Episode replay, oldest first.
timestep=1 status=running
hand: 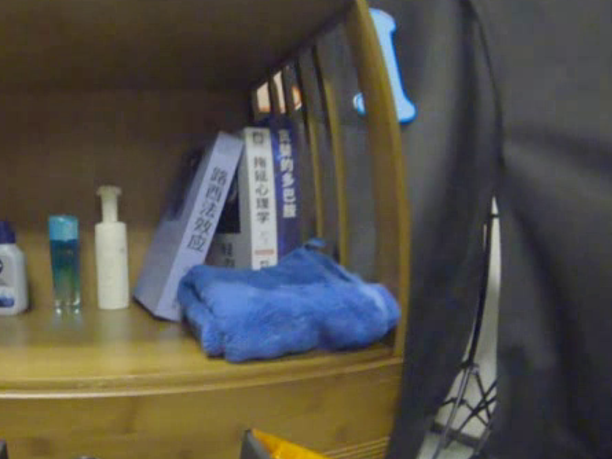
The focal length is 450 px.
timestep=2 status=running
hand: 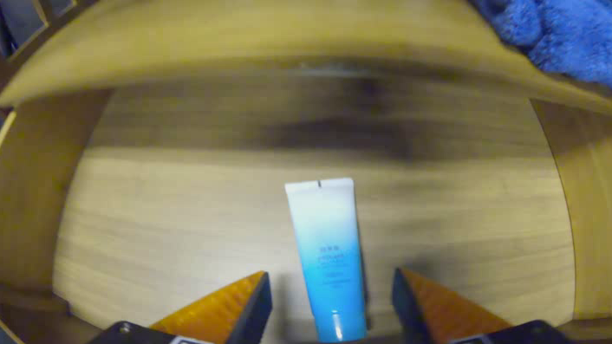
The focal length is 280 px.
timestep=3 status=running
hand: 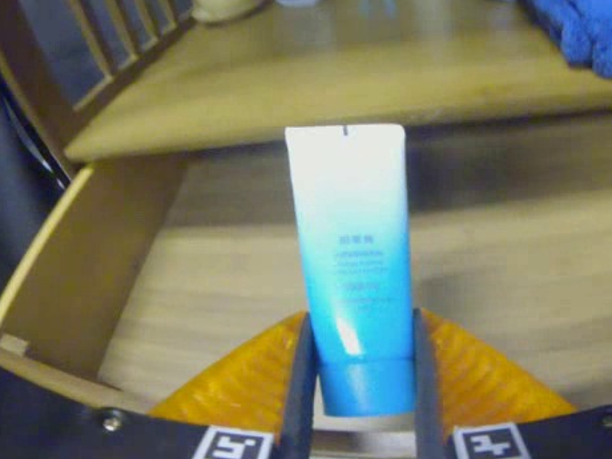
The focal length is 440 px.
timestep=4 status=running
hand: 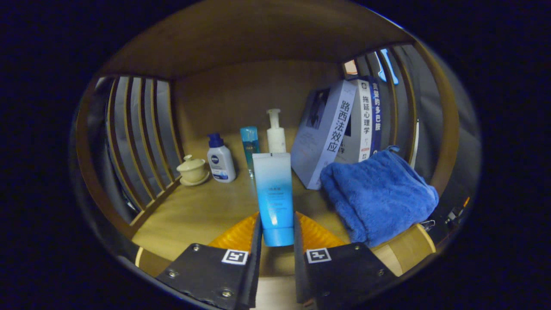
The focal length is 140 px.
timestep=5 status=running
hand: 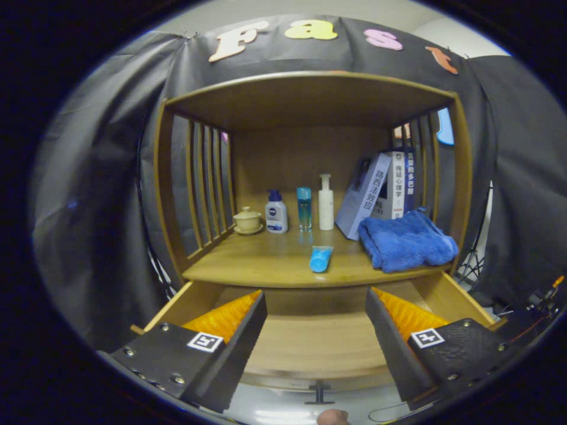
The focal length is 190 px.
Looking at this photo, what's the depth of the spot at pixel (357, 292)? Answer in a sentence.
The camera sees the spot at pixel (357, 292) at a depth of 39cm.
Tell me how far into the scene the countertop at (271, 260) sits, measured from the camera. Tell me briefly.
The countertop at (271, 260) appears at a camera distance of 38cm.
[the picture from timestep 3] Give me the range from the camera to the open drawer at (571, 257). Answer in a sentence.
The distance between the lens and the open drawer at (571, 257) is 26cm.
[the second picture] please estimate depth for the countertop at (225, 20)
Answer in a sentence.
The distance between the camera and the countertop at (225, 20) comes out to 14cm.
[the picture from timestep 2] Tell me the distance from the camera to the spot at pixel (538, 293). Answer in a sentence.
From the lens, the spot at pixel (538, 293) is about 15cm away.
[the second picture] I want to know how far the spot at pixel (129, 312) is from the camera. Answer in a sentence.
The distance between the camera and the spot at pixel (129, 312) comes out to 16cm.
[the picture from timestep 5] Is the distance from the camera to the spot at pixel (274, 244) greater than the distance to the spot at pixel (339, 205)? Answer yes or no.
No
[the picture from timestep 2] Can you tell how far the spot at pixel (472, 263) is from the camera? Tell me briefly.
The spot at pixel (472, 263) is at a depth of 17cm.
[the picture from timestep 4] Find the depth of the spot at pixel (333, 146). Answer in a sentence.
The camera sees the spot at pixel (333, 146) at a depth of 24cm.
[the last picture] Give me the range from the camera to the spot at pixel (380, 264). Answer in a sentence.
The range from the camera to the spot at pixel (380, 264) is 29cm.
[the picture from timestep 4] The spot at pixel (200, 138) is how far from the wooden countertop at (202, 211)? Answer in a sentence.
The distance of the wooden countertop at (202, 211) from the spot at pixel (200, 138) is about 25cm.
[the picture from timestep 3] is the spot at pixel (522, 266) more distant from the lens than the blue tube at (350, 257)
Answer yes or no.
Yes
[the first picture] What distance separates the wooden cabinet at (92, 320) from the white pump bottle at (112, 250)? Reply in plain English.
Straight-line distance, the wooden cabinet at (92, 320) to the white pump bottle at (112, 250): 13cm.
